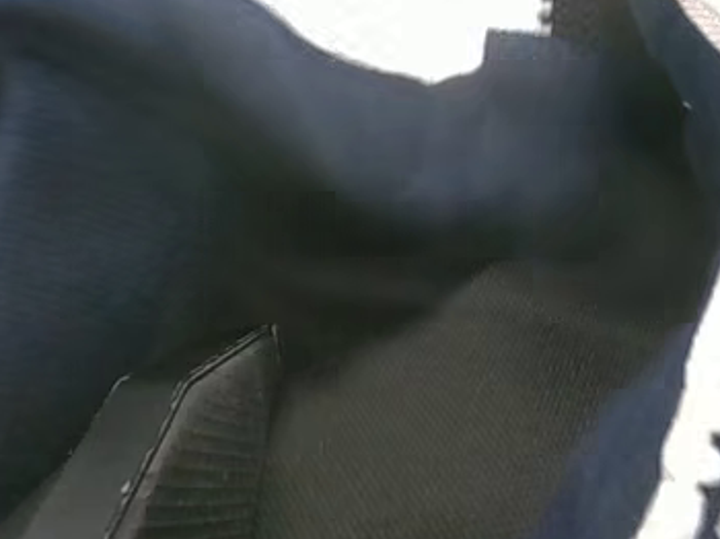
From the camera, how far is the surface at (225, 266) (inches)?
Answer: 3.7
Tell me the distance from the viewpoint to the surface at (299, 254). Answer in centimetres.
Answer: 10.1
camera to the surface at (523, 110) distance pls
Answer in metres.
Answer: 0.108
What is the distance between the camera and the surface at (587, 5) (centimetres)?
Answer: 11.1
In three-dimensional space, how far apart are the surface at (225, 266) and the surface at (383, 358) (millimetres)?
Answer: 23
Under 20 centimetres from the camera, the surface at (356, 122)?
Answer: yes
